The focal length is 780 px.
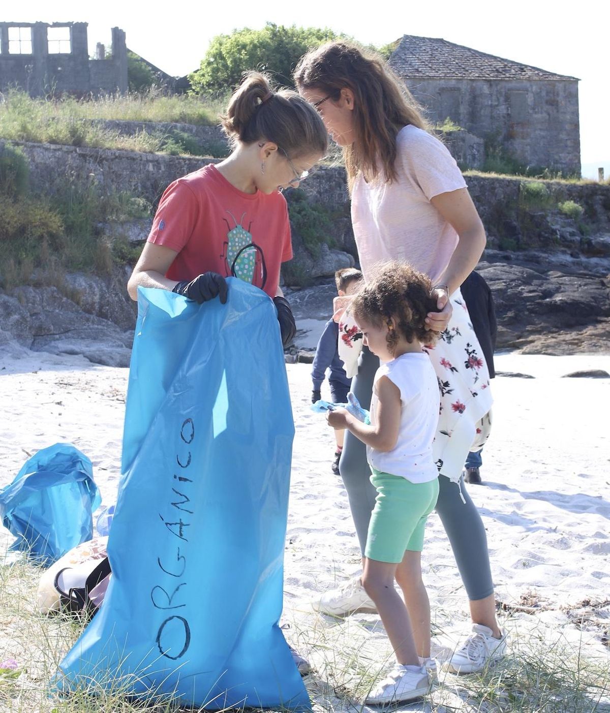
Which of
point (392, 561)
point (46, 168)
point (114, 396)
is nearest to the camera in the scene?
point (392, 561)

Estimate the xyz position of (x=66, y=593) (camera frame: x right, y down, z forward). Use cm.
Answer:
(-77, 77, 253)

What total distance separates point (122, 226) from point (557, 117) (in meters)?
21.1

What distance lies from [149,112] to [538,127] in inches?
640

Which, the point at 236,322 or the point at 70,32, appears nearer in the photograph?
the point at 236,322

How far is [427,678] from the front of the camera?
83.7 inches

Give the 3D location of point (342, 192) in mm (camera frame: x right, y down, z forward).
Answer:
(917, -3977, 18844)

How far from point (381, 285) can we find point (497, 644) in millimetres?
1133

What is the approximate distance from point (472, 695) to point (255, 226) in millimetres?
1486

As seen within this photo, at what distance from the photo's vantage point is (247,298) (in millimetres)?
2162

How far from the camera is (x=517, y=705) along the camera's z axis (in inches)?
82.2

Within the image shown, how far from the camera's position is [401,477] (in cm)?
213

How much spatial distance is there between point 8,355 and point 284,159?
27.9 feet

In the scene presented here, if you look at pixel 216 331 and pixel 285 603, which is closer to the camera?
pixel 216 331

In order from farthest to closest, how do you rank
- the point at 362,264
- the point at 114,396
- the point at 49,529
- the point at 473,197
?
the point at 473,197
the point at 114,396
the point at 49,529
the point at 362,264

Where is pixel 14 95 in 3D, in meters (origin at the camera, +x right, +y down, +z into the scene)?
(-6.48, -5.82, 17.38)

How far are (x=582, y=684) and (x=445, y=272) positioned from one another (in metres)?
1.24

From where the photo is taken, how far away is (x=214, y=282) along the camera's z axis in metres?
2.07

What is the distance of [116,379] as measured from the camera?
8594 millimetres

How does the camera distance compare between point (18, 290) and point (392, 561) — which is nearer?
point (392, 561)

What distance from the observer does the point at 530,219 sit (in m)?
22.8

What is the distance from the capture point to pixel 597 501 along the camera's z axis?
4695mm

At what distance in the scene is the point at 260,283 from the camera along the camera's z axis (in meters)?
2.41
